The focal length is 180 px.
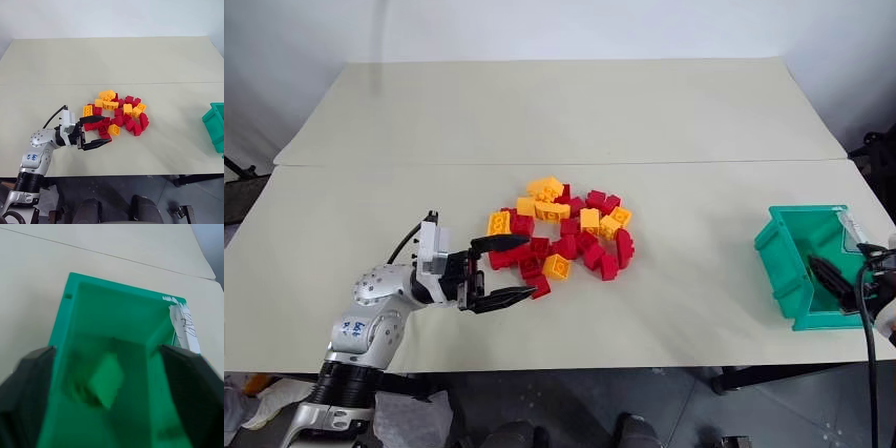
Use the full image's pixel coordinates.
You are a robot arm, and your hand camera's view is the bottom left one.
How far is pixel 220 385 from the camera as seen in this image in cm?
6.5

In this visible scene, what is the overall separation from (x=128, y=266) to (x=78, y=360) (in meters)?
0.213

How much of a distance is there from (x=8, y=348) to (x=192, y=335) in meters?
0.184

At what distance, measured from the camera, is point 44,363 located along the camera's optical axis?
7.7 centimetres

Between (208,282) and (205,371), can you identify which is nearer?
(205,371)

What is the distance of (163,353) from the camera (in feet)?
0.327

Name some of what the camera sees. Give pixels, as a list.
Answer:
- green block (106, 380)

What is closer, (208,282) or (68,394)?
(68,394)

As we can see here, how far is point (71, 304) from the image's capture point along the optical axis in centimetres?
14.7

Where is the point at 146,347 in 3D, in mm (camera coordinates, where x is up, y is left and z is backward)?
(-14, -43, -233)

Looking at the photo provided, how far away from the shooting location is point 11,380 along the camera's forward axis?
0.207ft

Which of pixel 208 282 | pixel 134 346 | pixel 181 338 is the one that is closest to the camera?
pixel 181 338

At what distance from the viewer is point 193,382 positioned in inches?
2.77

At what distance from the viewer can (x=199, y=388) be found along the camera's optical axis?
68 mm

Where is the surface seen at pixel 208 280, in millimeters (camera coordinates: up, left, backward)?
(117, -200, -396)

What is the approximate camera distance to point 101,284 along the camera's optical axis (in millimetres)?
164

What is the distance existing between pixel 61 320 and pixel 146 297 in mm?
82

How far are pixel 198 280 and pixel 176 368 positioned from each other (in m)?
0.354
